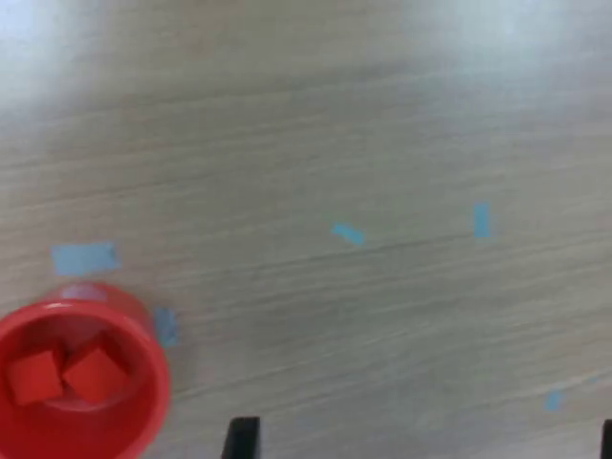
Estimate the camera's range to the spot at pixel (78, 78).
32.3 cm
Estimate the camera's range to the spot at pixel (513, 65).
38.1 cm
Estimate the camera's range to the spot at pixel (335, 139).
36.3 cm
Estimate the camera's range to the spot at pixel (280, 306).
37.5 cm
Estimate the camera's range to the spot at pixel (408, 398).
40.9 cm
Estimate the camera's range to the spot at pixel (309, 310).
38.0 cm
